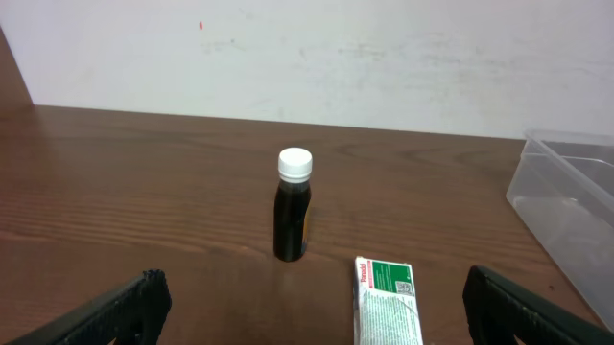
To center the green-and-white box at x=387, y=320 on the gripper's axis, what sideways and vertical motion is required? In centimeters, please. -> 5.9 cm to the right; 13.1 cm down
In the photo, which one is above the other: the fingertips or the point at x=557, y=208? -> the point at x=557, y=208
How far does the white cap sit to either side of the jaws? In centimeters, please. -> 1.2 cm to the left
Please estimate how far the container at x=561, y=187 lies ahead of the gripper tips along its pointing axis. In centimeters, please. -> 22.7 cm
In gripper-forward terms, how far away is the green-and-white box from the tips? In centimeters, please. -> 9.1 cm
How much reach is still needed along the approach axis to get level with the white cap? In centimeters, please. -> 18.0 cm
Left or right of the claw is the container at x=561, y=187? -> right
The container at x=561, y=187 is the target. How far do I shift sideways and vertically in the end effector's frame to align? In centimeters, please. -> 27.6 cm to the right; 9.1 cm down
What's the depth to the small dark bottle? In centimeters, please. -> 28.1 cm
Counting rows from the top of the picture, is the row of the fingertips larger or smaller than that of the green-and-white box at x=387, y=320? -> smaller
